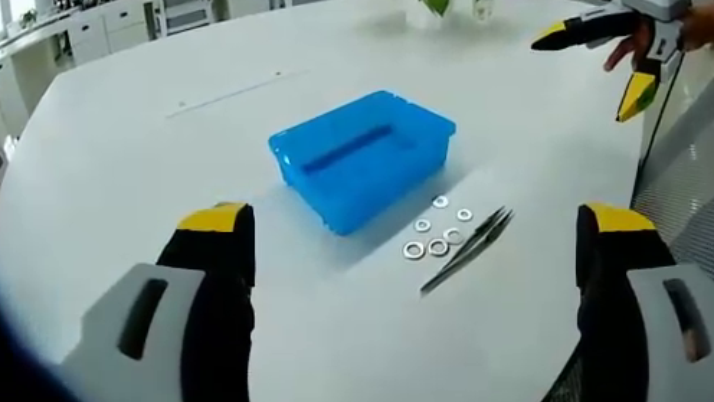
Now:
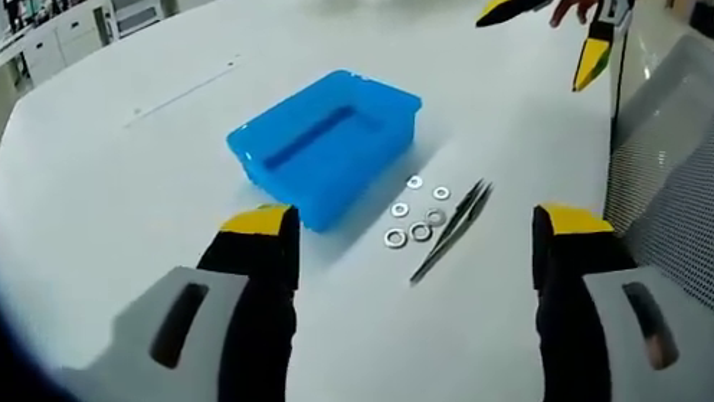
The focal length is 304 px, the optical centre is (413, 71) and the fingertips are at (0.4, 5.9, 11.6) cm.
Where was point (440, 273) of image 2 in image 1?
[453, 287]
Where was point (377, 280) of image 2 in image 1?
[391, 287]
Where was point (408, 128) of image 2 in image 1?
[440, 151]
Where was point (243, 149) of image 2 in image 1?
[283, 153]
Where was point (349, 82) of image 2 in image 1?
[390, 103]
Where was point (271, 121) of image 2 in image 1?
[311, 131]
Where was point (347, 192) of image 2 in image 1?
[375, 203]
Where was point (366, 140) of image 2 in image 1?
[399, 157]
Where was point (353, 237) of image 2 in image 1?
[374, 244]
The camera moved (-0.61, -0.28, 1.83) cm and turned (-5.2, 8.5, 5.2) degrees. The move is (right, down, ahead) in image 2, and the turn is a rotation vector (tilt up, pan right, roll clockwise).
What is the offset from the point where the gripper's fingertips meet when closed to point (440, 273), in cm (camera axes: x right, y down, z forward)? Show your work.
Same point in image 1: (453, 287)
Lens distortion: too large to triangulate
Depth ≈ 19.3 cm
Right of the camera ≈ 2.0 cm
Down from the camera ≈ 15.3 cm
From the fingertips = (right, down, depth) - fingertips = (2.0, 15.3, 19.3) - (0.4, 5.9, 11.6) = (1.6, 9.4, 7.7) cm
Would the fingertips close on that exact spot? no
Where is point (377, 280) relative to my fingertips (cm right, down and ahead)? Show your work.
Same point in image 1: (391, 287)
Lens distortion: too large to triangulate
Depth ≈ 18.7 cm
Right of the camera ≈ -2.6 cm
Down from the camera ≈ 15.6 cm
From the fingertips = (right, down, depth) - fingertips = (-2.6, 15.6, 18.7) - (0.4, 5.9, 11.6) = (-3.0, 9.7, 7.1) cm
Would the fingertips close on that exact spot? no
